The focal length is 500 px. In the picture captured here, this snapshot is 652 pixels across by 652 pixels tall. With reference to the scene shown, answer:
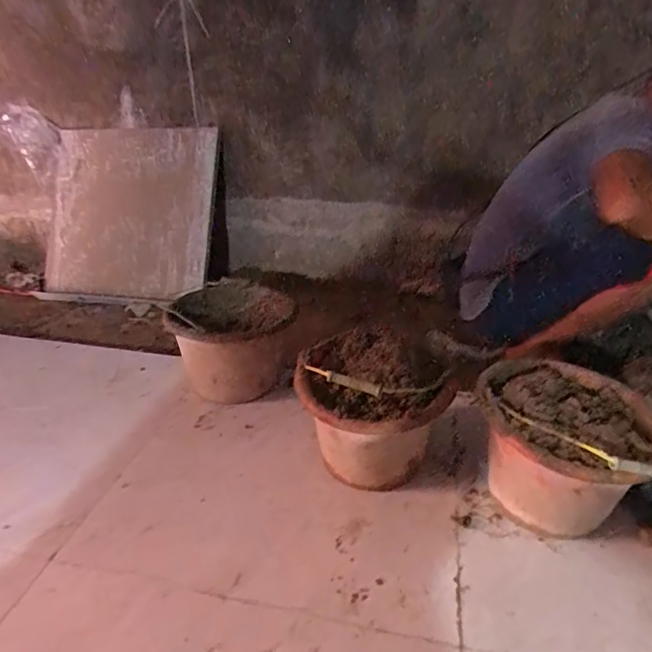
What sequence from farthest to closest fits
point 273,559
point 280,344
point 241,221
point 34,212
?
point 34,212
point 241,221
point 280,344
point 273,559

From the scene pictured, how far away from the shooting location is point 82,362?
1234 mm

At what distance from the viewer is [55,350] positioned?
1.278 metres

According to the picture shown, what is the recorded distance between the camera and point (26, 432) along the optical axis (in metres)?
0.983

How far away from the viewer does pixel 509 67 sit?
1.078 metres

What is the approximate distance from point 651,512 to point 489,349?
0.523m

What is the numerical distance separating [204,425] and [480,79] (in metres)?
0.967

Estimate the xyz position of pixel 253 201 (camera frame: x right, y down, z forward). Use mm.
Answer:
(-220, -377, 1507)

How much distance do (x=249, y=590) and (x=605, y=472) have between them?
0.495 m

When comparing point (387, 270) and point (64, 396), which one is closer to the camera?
point (64, 396)

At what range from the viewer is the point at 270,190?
1.482m

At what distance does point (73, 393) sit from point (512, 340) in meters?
1.020

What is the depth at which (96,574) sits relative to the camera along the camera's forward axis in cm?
70.8

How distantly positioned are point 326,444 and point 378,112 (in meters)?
0.853

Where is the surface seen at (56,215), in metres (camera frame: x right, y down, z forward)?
(-0.963, -0.394, 1.776)

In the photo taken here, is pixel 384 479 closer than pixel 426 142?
Yes

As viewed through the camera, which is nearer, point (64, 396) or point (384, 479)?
point (384, 479)

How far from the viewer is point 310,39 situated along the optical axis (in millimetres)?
1054

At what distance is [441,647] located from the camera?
24.26 inches

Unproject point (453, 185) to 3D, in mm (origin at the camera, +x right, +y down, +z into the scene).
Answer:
(362, -400, 1412)

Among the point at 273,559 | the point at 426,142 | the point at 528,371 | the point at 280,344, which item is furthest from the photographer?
the point at 426,142

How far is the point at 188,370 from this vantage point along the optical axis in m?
1.034

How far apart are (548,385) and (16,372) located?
117.0cm
